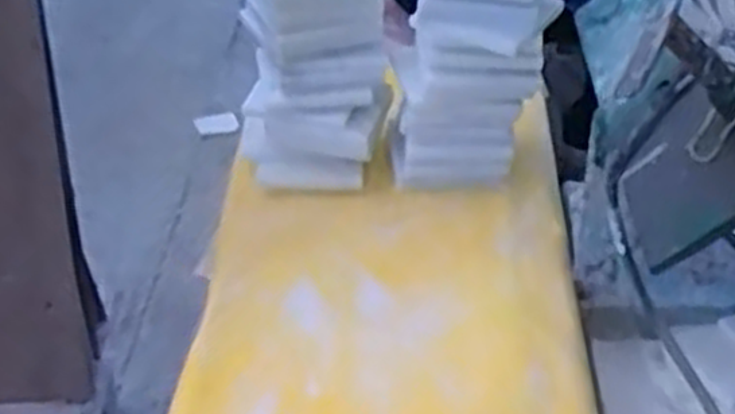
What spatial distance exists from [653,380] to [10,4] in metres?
0.952

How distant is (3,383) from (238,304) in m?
0.801

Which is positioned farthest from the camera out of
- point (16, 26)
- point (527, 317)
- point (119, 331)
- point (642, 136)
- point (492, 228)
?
point (119, 331)

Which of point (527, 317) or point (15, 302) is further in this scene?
point (15, 302)

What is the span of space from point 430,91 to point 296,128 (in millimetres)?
142

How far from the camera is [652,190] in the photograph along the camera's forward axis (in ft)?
2.321

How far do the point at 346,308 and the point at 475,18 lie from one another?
0.883ft

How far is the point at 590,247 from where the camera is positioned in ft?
2.910

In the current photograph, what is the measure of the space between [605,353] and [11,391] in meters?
0.969

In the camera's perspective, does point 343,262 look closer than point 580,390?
No

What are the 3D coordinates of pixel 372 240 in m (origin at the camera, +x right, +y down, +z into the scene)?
(0.004, 0.031, 0.942)

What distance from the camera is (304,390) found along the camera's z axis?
0.794 m

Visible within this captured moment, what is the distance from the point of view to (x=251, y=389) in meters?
0.789

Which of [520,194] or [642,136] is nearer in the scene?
[642,136]

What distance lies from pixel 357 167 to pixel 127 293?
1199 mm

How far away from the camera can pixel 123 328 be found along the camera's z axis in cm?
201.6

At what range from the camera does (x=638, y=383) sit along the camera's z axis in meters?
0.882

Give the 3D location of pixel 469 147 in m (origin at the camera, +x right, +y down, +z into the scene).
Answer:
(0.096, -0.056, 0.970)

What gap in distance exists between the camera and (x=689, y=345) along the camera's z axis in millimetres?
848

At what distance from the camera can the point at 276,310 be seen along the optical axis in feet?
2.879

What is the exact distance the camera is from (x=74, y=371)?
1.544 metres

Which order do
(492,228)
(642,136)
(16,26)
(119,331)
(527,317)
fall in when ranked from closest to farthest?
1. (642,136)
2. (527,317)
3. (492,228)
4. (16,26)
5. (119,331)

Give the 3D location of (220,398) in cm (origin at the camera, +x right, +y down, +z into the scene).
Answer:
(-11.0, 14.3, 78.0)
